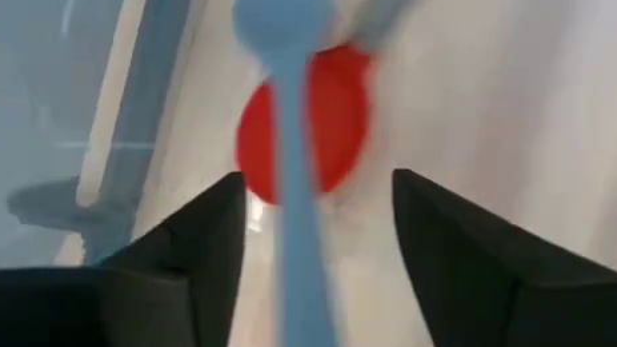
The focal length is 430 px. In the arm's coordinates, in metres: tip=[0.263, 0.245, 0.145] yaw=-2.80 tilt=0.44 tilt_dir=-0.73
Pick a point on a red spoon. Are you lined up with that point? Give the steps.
Red spoon: at (324, 126)
Where the gripper would land: (357, 159)
Error right in the picture ≈ -0.018 m
Error up in the picture ≈ 0.018 m
Picture right, in the arm's axes = (cos(yaw), sin(yaw)) = (cos(-2.80), sin(-2.80)) = (-0.942, -0.335)
Picture up, in the arm's axes = (-sin(yaw), cos(yaw)) = (0.335, -0.942)
Move = error right × picture right + error up × picture up = -0.018 × (-0.942, -0.335) + 0.018 × (0.335, -0.942) = (0.023, -0.011) m
Goal = tip + move = (0.263, 0.245) + (0.023, -0.011) = (0.286, 0.234) m
Length of the move = √(0.023² + (-0.011)²) = 0.025 m
Lined up (within 0.02 m)? 0.025 ≥ 0.02, so no
